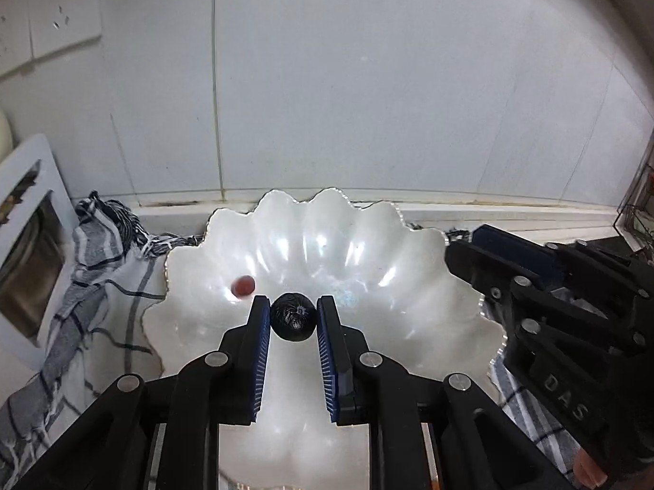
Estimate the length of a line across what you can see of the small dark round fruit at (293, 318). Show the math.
True size ≈ 2.1 cm
Opposite edges: (293, 292), (293, 341)
Size in the image = 341 - 292 = 49 px
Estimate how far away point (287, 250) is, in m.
0.300
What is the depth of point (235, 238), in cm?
27.4
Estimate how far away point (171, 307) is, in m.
0.207
